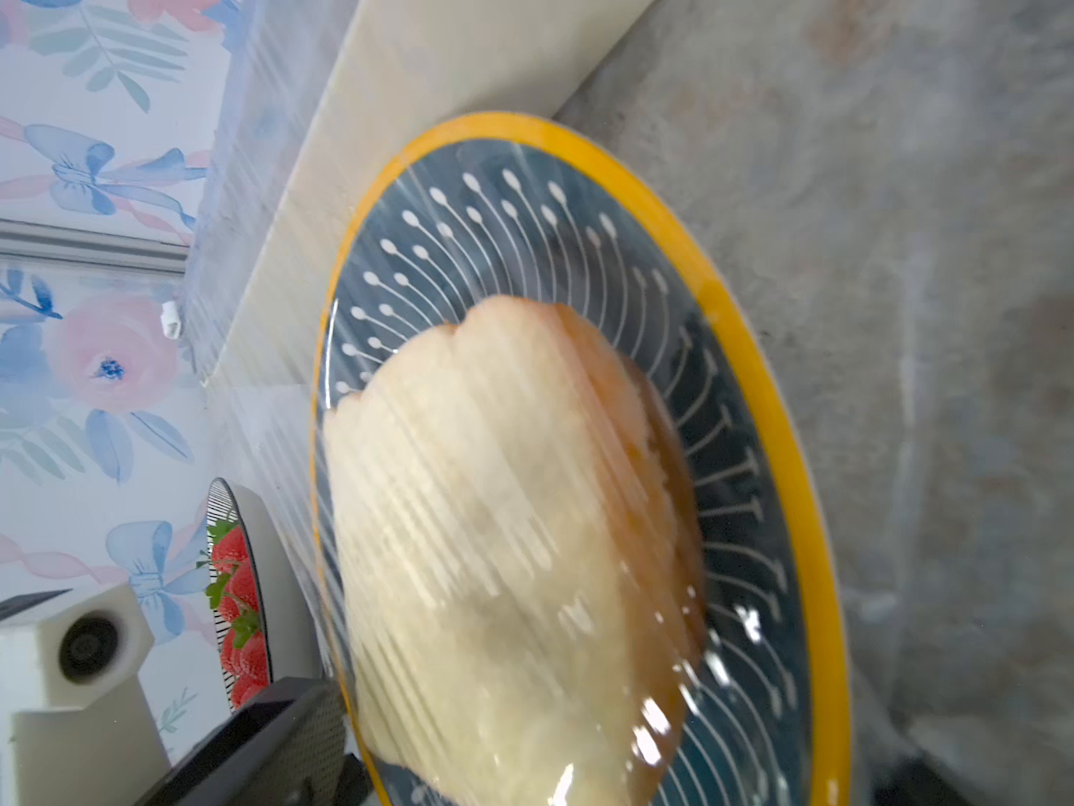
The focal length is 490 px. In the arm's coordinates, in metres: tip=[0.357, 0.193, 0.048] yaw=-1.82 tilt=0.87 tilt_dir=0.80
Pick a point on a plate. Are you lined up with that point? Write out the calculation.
Plate: pixel (499, 207)
Going straight down, the gripper lands at: (587, 714)
Gap right in the picture ~ -0.031 m
Gap up in the picture ~ 0.097 m
Picture right, in the arm's axes = (cos(yaw), sin(yaw)) = (cos(-1.82), sin(-1.82)) = (-0.247, -0.969)
Picture up, in the arm's axes = (-sin(yaw), cos(yaw)) = (0.969, -0.247)
Move = gap right * picture right + gap up * picture up = -0.031 * (-0.247, -0.969) + 0.097 * (0.969, -0.247) = (0.102, 0.006) m
Goal = tip + move = (0.357, 0.193) + (0.102, 0.006) = (0.459, 0.199) m
Distance to move = sqrt(0.102**2 + 0.006**2) = 0.102 m
Lined up (within 0.02 m)? 0.102 >= 0.02, so no
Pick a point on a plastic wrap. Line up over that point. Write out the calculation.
Plastic wrap: pixel (538, 495)
Going straight down, the gripper lands at: (587, 714)
Gap right in the picture ~ -0.011 m
Gap up in the picture ~ 0.039 m
Picture right, in the arm's axes = (cos(yaw), sin(yaw)) = (cos(-1.82), sin(-1.82)) = (-0.247, -0.969)
Picture up, in the arm's axes = (-sin(yaw), cos(yaw)) = (0.969, -0.247)
Move = gap right * picture right + gap up * picture up = -0.011 * (-0.247, -0.969) + 0.039 * (0.969, -0.247) = (0.041, 0.001) m
Goal = tip + move = (0.357, 0.193) + (0.041, 0.001) = (0.398, 0.194) m
Distance to move = sqrt(0.041**2 + 0.001**2) = 0.041 m
Lined up before the move (within 0.02 m)? 0.041 >= 0.02, so no
